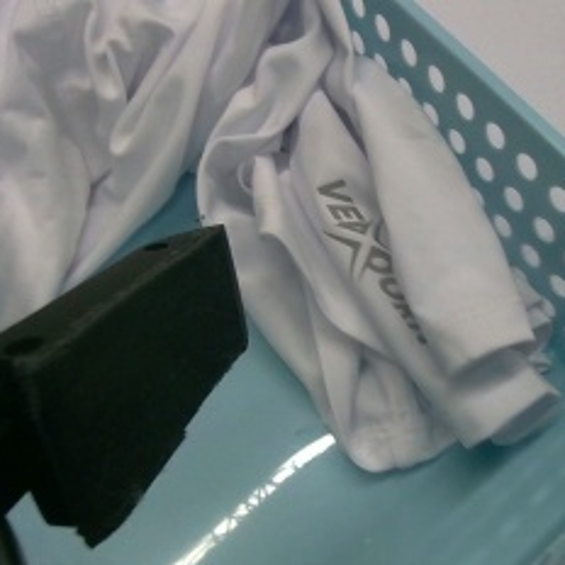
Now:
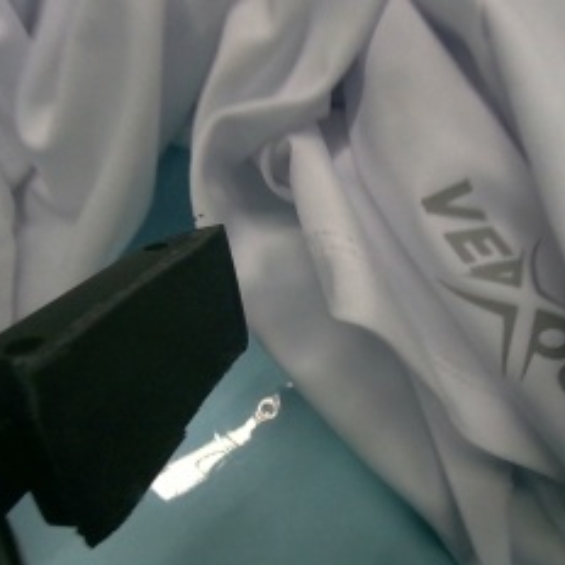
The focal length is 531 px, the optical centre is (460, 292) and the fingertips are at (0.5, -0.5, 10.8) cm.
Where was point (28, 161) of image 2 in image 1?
[107, 167]
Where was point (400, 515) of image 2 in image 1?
[291, 385]
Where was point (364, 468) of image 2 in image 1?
[272, 359]
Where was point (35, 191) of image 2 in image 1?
[104, 186]
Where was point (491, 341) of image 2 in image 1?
[345, 261]
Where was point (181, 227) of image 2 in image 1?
[185, 225]
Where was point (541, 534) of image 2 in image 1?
[372, 393]
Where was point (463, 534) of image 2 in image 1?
[325, 392]
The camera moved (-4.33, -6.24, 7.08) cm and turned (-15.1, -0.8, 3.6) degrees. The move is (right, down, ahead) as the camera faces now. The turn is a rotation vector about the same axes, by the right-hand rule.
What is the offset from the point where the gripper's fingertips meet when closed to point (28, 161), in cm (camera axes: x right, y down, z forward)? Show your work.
In image 1: (107, 167)
Lens distortion: small
With the camera's turn undone = (107, 167) rotated by (15.1, 0.8, -3.6) degrees = (71, 33)
Parallax in y = 33 − 161 = -128 px
Pixels from centre = 33 − 292 = -259 px
Depth = (focal length × move down − pixels from centre × move ahead) / parallax = (531 × (-6.24) − (-259) × 7.08) / (-128) = (-3313.44 − (-1833.72)) / (-128) = -1479.72 / (-128) = 11.6 cm
Right of the camera ≈ -9.6 cm
Down from the camera ≈ -2.9 cm
From the fingertips = (right, down, depth) − fingertips = (-9.6, -2.9, 11.6) − (0.5, -0.5, 10.8) = (-10.1, -2.4, 0.8) cm
Is that point where the fingertips would close? no
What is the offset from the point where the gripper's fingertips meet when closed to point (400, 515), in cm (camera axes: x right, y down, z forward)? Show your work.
In image 1: (291, 385)
Lens distortion: small
With the camera's turn undone = (291, 385) rotated by (15.1, 0.8, -3.6) degrees = (303, 254)
Parallax in y = 254 − 515 = -261 px
Pixels from centre = 254 − 292 = -38 px
Depth = (focal length × move down − pixels from centre × move ahead) / parallax = (531 × (-6.24) − (-38) × 7.08) / (-261) = (-3313.44 − (-269.04)) / (-261) = -3044.4 / (-261) = 11.7 cm
Right of the camera = (x − centre x) × depth / focal length = (400 − 460) × 11.7 / 531 = -1.3 cm
Down from the camera = (y − centre y) × depth / focal length = (515 − 292) × 11.7 / 531 = 4.9 cm
From the fingertips = (right, down, depth) − fingertips = (-1.3, 4.9, 11.7) − (0.5, -0.5, 10.8) = (-1.8, 5.4, 0.9) cm
Is that point where the fingertips would close? no
